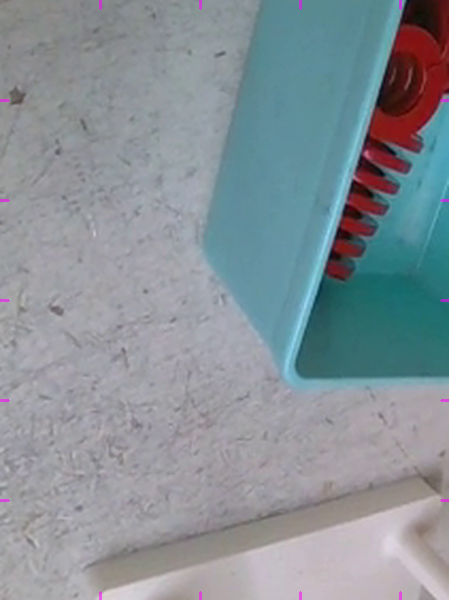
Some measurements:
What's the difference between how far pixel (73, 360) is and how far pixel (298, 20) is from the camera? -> 0.047 m
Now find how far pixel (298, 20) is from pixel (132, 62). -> 0.048 m
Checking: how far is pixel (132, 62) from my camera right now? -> 0.235 m
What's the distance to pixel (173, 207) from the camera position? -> 0.259 m
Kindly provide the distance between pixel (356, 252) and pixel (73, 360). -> 0.095 m
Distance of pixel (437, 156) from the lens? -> 0.290 m
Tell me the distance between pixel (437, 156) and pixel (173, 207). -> 0.099 m
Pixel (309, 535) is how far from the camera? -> 0.328 m
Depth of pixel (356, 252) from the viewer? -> 0.255 m
